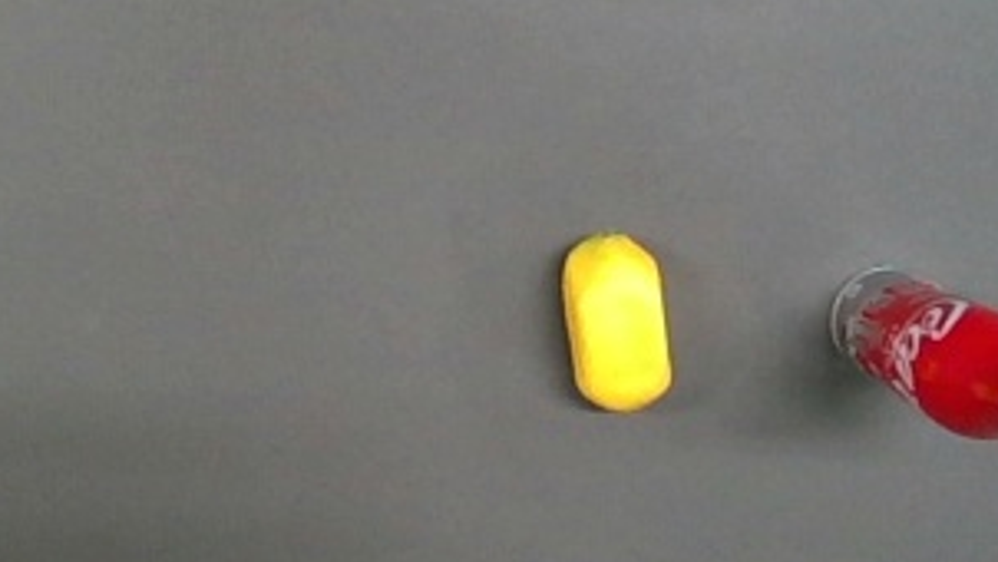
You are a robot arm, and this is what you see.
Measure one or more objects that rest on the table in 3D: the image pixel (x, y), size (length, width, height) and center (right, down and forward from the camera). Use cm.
1. yellow block: [613, 292]; [7.6, 4.3, 4.6]; [5.1, 1.8, 59.6] cm

